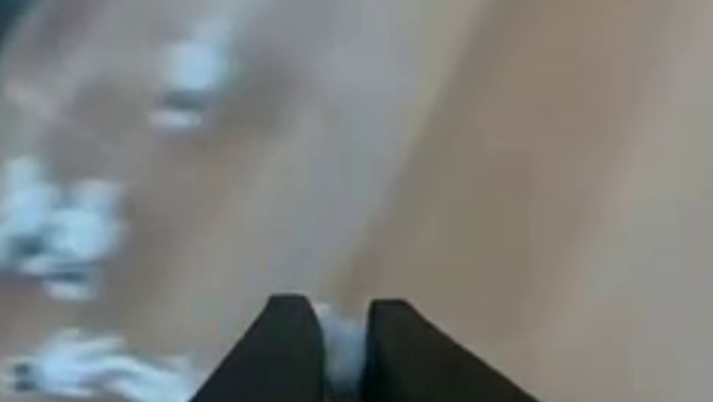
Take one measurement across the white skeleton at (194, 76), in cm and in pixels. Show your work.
Actual size: about 3.2 cm
Edge pixels: (185, 127), (205, 23)
Size in pixels = sqrt((205 - 185)^2 + (127 - 23)^2) = 106 px
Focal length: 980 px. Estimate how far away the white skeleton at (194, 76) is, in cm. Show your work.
Depth = focal length * actual size / size in pixels = 980 * 3.2 / 106 = 29.6 cm
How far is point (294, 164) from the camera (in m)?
0.279
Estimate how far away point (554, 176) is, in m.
0.263
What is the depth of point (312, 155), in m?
0.279
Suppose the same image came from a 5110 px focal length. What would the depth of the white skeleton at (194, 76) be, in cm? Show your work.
Depth = focal length * actual size / size in pixels = 5110 * 3.2 / 106 = 154.3 cm
